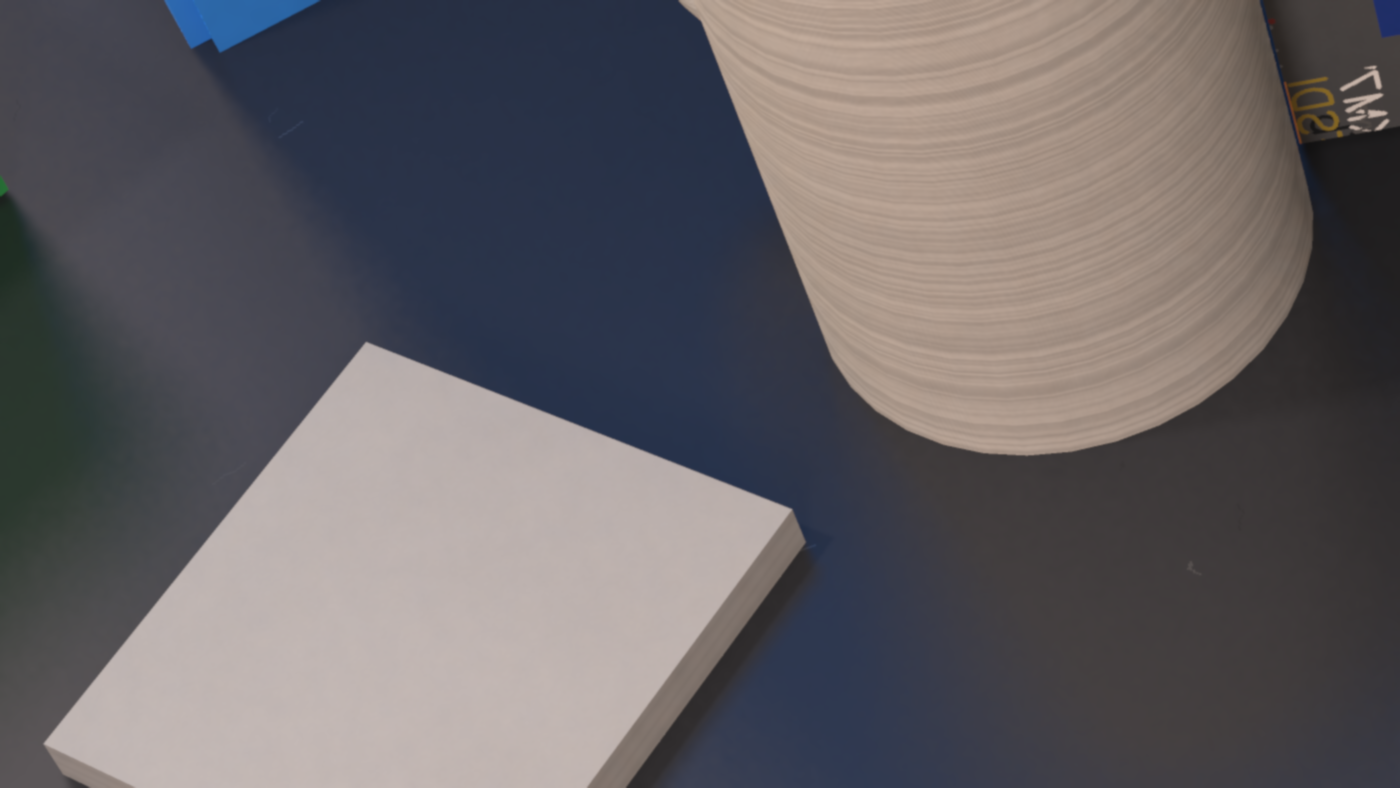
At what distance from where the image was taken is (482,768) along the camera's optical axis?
24.33 inches

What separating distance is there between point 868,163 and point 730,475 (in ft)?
0.22

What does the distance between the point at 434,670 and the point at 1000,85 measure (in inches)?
4.46

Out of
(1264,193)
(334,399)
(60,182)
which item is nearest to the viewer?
(1264,193)

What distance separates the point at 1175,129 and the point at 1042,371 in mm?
40

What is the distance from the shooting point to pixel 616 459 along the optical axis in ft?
2.12

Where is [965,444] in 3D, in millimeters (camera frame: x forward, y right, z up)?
(638, 35, -7)

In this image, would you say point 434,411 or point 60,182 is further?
point 60,182

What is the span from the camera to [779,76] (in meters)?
0.59

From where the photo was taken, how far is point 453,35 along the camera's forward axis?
28.15 inches

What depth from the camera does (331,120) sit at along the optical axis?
711 mm

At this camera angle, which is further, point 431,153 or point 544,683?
point 431,153

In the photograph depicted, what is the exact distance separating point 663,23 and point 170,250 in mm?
79

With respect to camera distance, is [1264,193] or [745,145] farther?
[745,145]

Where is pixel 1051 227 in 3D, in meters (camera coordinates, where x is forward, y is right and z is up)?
(0.601, 0.044, 0.021)

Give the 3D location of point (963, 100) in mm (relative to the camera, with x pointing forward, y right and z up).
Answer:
(583, 32, 35)

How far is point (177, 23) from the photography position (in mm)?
730

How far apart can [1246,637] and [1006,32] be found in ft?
0.29

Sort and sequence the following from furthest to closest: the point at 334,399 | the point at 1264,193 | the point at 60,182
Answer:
the point at 60,182, the point at 334,399, the point at 1264,193

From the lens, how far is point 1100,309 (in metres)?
0.61

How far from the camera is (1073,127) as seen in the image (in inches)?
23.21

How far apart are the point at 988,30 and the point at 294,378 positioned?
14.6 cm

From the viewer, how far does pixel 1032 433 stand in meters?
0.63
